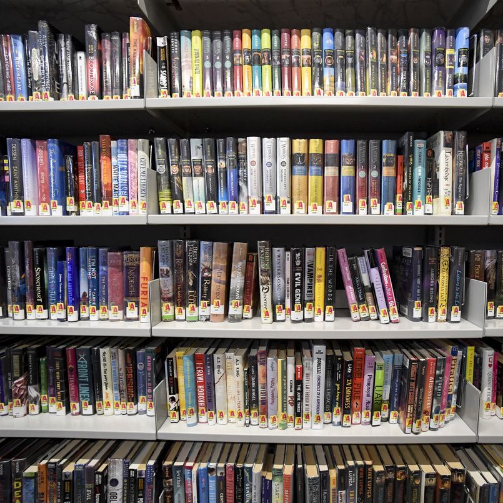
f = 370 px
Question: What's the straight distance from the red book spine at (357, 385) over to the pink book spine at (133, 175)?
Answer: 82.9 cm.

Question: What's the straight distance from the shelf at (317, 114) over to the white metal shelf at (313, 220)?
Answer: 31.7 cm.

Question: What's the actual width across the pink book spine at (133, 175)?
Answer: 2.6 cm.

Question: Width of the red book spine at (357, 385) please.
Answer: 2.5 cm.

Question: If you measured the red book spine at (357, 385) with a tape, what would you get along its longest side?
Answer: 20.9 cm.

